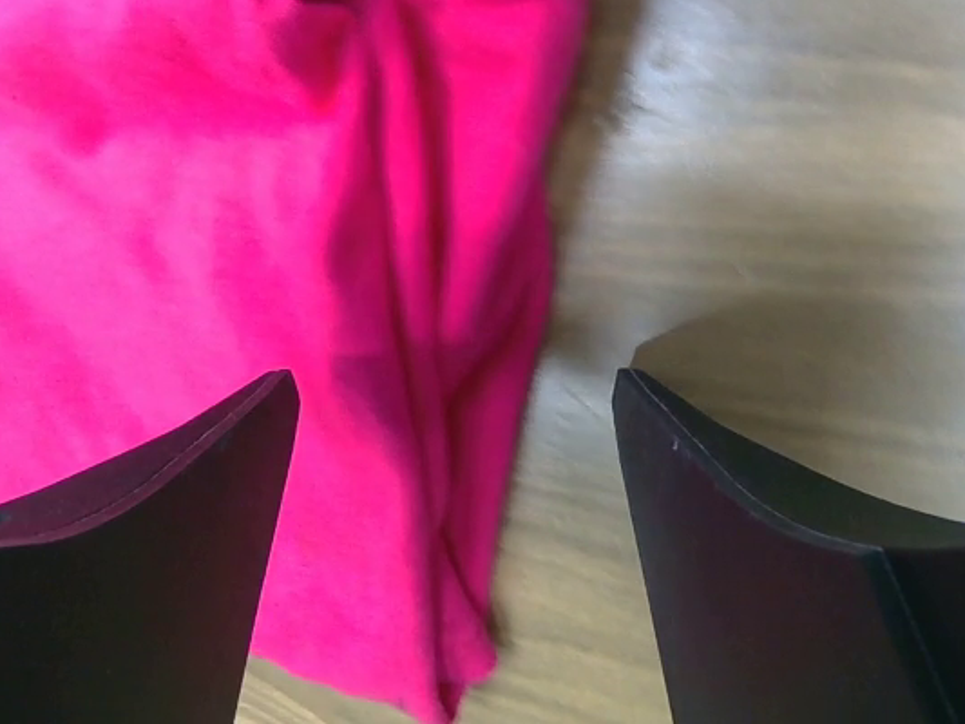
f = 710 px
Q: Does the cloth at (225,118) lie on the left-hand or right-hand side of the gripper?
A: left
Q: What's the z-distance of the cloth from the camera? (Unit: centimetres) A rough figure will do. Number only.
A: 14
